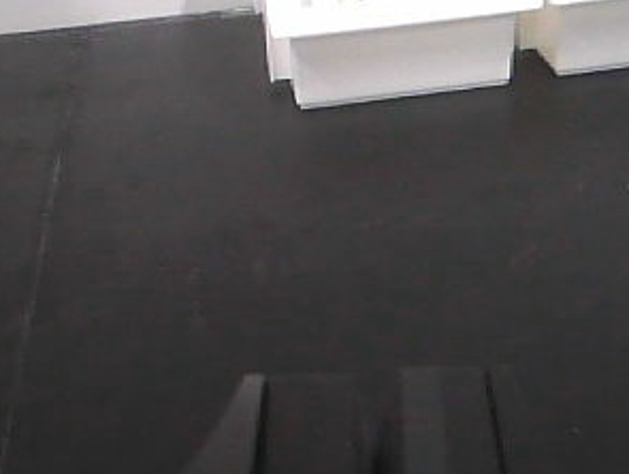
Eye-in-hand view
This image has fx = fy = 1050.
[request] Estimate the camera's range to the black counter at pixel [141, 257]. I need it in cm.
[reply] Roughly 50 centimetres.
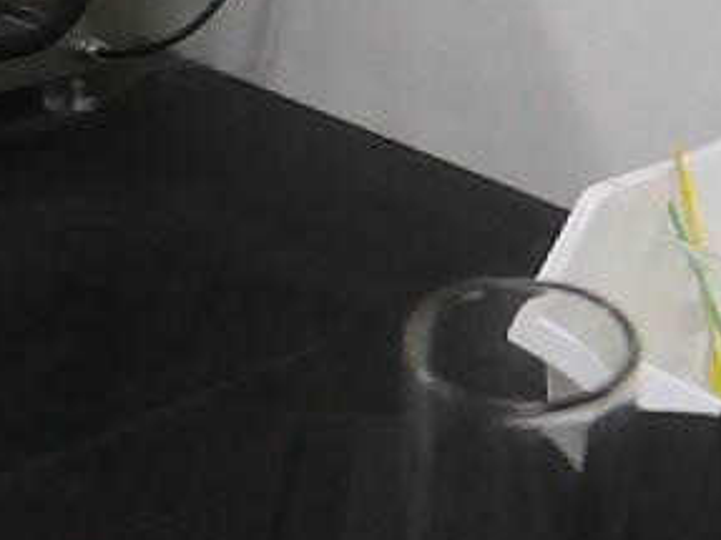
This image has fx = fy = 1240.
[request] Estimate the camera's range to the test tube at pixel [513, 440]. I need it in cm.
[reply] Roughly 10 centimetres.
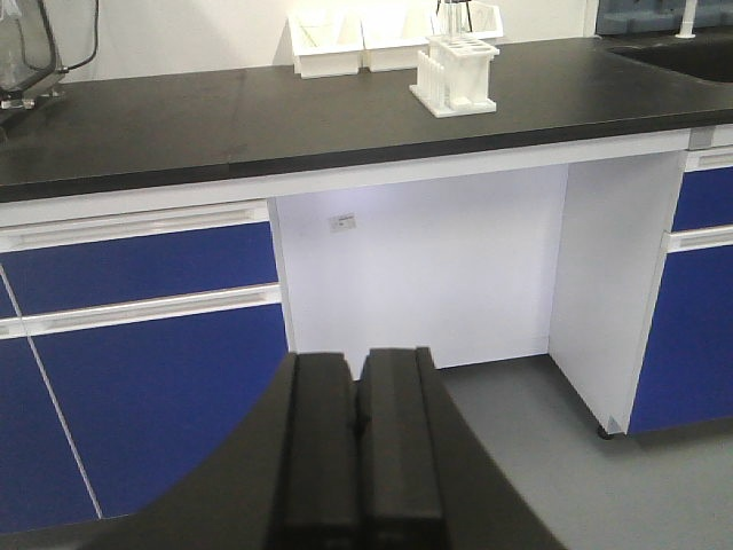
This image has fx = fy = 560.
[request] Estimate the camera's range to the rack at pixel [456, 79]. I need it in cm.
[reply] Roughly 93 centimetres.
